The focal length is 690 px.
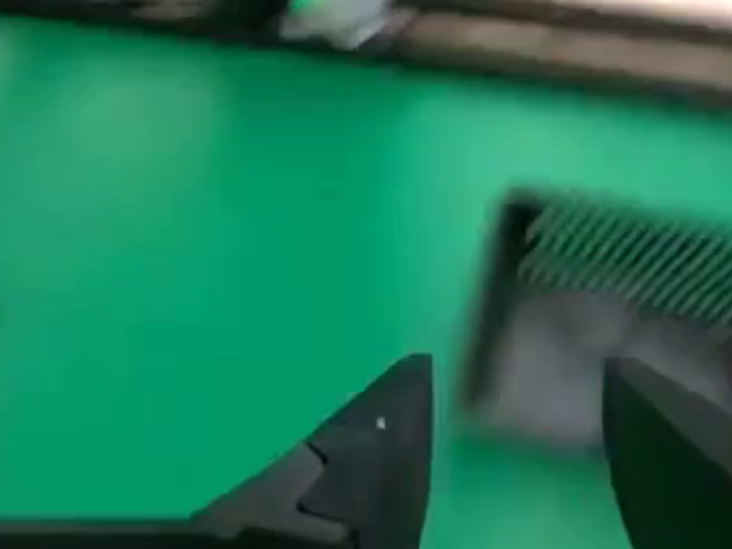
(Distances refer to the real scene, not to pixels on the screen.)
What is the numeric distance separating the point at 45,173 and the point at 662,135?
356 millimetres

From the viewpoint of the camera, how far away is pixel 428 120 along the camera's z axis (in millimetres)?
412

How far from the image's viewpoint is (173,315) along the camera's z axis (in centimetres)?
35.9

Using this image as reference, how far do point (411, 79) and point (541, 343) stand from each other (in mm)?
188

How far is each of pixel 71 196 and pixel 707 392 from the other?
0.352m

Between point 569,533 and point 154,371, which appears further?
point 154,371

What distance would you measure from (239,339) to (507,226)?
0.466 ft

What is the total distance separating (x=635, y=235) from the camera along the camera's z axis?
318mm

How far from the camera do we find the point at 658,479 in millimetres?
79

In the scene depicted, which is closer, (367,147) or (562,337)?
(562,337)

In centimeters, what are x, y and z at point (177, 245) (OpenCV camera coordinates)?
(-9.7, -1.5, 38.0)

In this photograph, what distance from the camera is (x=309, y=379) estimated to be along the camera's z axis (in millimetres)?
336

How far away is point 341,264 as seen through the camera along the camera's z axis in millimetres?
367

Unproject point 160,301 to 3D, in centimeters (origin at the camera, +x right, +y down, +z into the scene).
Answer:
(-10.2, 1.3, 36.4)

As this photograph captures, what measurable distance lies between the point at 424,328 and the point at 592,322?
0.086m

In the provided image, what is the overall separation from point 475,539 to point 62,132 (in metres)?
0.323

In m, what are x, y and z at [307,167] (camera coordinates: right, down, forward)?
(-0.032, -0.061, 0.400)

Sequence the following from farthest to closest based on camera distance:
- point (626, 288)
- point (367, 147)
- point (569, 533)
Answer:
point (367, 147)
point (626, 288)
point (569, 533)

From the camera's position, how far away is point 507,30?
0.433 metres

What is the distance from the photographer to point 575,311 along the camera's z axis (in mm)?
345

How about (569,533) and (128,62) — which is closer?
(569,533)

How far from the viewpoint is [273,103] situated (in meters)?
0.426

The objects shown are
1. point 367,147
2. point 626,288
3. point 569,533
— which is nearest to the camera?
point 569,533
